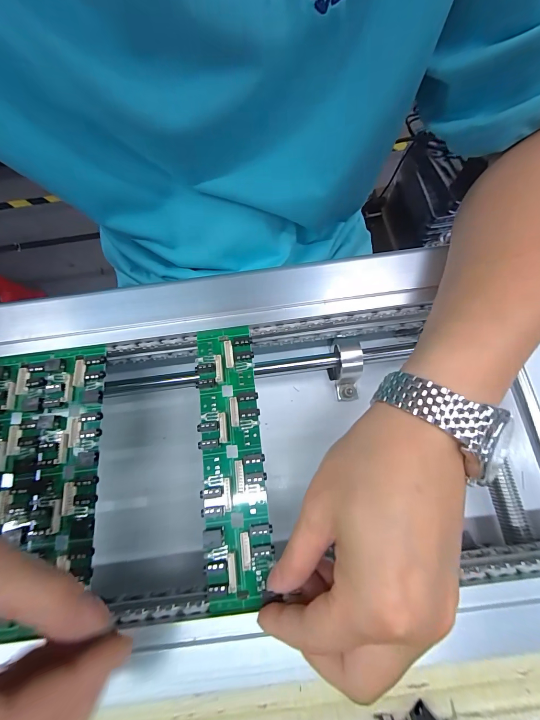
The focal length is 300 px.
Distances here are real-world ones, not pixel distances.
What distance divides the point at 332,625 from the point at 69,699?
0.10 meters

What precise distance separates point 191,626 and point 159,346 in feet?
0.61

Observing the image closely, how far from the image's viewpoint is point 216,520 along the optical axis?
20.0cm

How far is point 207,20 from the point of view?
6.61 inches

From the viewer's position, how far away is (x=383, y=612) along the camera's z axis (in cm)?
11.1

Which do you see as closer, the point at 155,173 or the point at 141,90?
the point at 141,90

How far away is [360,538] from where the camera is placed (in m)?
0.12

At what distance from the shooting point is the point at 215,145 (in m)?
0.24

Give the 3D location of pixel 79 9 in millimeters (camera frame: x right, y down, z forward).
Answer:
(-101, -187, 162)

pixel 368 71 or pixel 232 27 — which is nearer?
pixel 232 27

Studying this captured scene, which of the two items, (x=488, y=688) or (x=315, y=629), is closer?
(x=315, y=629)

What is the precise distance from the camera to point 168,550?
280 mm

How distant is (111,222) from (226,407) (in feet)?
0.75

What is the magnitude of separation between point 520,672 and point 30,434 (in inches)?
13.17

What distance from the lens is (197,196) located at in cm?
31.4

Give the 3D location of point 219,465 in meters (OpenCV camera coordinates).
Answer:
(-0.035, 0.073, 0.211)

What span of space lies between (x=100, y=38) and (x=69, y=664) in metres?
0.31

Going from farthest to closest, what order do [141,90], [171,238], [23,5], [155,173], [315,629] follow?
[171,238]
[155,173]
[141,90]
[23,5]
[315,629]

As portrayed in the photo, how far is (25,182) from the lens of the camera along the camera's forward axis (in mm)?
1187

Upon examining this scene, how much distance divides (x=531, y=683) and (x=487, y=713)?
1.13 inches

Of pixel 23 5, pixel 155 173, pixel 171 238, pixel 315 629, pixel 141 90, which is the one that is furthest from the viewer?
pixel 171 238

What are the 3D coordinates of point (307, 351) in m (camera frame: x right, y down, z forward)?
(0.043, -0.010, 0.355)

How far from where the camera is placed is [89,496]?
0.21m
